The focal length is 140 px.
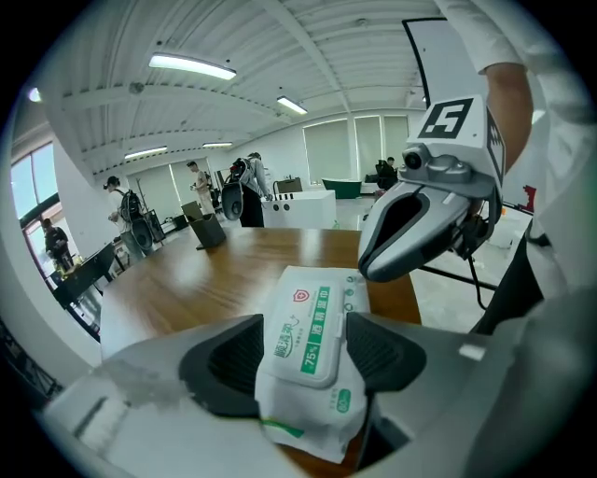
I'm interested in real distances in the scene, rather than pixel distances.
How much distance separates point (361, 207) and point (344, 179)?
141.4cm

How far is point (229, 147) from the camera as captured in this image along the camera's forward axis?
4737 mm

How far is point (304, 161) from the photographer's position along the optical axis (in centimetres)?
434.4

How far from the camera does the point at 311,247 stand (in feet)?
1.116

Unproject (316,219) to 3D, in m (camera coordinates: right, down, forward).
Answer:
(0.210, -0.335, 2.036)

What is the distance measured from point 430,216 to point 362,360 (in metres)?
0.113

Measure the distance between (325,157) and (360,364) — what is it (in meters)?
4.925

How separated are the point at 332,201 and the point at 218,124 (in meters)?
3.845

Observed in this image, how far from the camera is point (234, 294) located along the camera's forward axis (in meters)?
0.229

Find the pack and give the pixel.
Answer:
(323, 295)

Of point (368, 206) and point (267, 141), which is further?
point (267, 141)

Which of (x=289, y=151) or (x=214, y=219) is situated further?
(x=289, y=151)

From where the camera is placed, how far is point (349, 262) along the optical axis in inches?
10.50

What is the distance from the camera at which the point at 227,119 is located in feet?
9.072

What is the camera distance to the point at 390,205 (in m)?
0.131

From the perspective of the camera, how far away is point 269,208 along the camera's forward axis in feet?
7.404

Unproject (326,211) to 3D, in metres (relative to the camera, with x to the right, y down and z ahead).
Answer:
(0.359, -0.457, 2.011)
